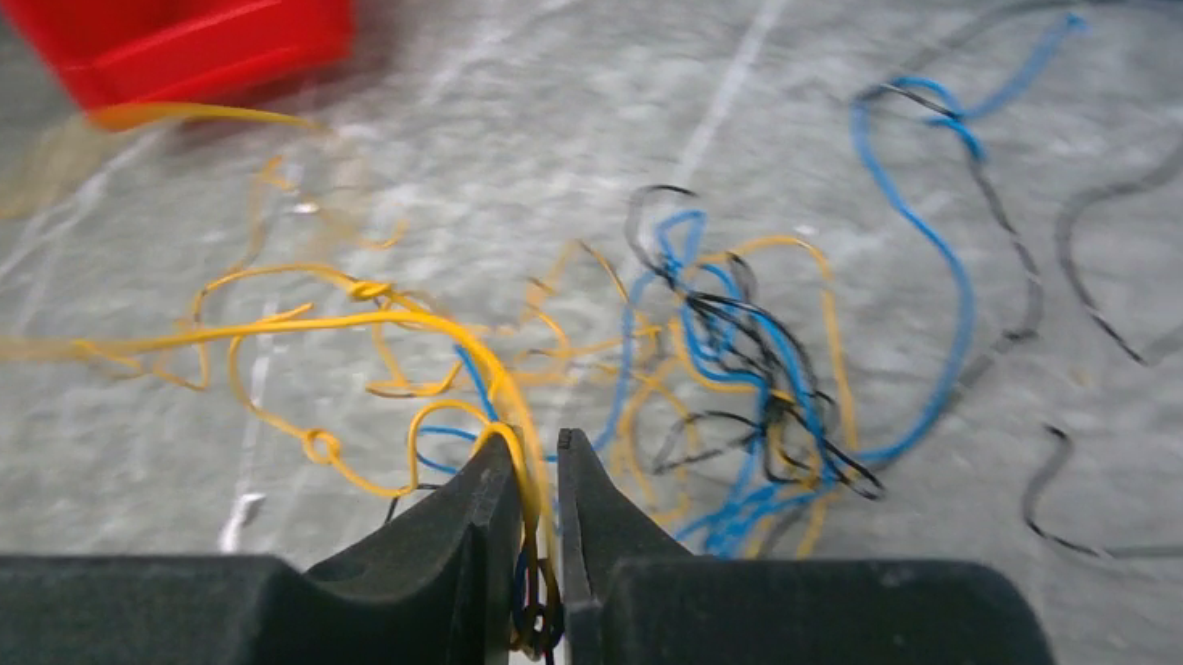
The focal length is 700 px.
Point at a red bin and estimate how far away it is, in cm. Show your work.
Pixel: (123, 39)
Opposite edges: (31, 42), (350, 42)
Size in pixels = 350 - 31 = 319 px
Actual size ≈ 12.6 cm
Depth = focal length · actual size / size in pixels = 700 · 12.6 / 319 = 27.6 cm
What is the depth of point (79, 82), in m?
0.281
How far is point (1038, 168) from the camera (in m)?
0.224
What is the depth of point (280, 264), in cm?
29.6
